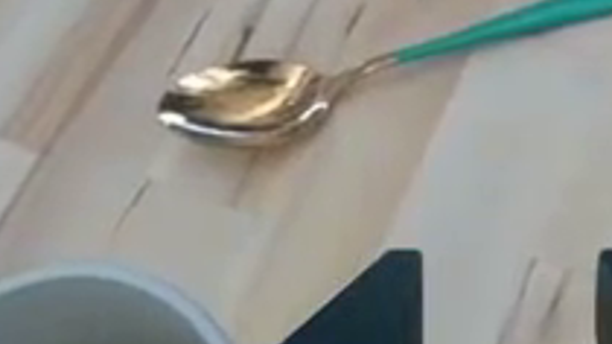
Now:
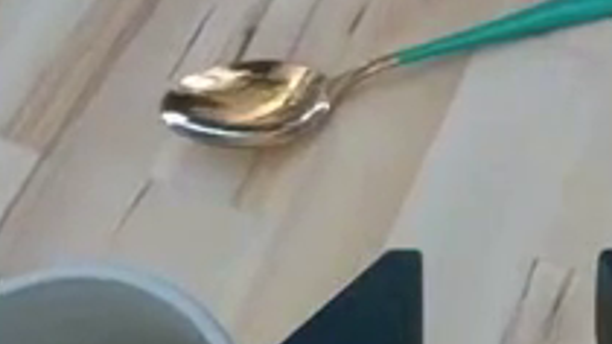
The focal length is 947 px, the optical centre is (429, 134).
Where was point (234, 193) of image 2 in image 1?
[232, 193]
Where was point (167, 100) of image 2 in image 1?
[164, 100]
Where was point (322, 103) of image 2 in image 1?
[319, 103]
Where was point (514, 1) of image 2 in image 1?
[511, 0]
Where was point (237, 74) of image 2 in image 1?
[234, 74]
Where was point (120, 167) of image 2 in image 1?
[119, 167]
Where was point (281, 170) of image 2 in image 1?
[278, 170]
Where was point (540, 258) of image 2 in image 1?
[538, 256]
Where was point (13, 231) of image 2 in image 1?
[12, 232]
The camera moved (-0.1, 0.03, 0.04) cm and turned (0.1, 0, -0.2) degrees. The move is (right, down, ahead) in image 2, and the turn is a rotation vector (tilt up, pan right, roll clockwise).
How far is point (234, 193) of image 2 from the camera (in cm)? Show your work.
In image 1: (232, 193)
Lens distortion: small
Corrected for the turn = (232, 193) rotated by (-0.1, 0, 0.2) degrees = (232, 194)
Disparity in x = 232 - 234 = -2 px, too small to triangulate
Depth by eye ≈ 30.2 cm
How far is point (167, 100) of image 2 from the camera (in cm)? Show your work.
In image 1: (164, 100)
Lens distortion: small
Corrected for the turn = (164, 100) rotated by (-0.1, 0, 0.2) degrees = (164, 101)
Disparity in x = 164 - 167 = -3 px, too small to triangulate
Depth by eye ≈ 31.9 cm
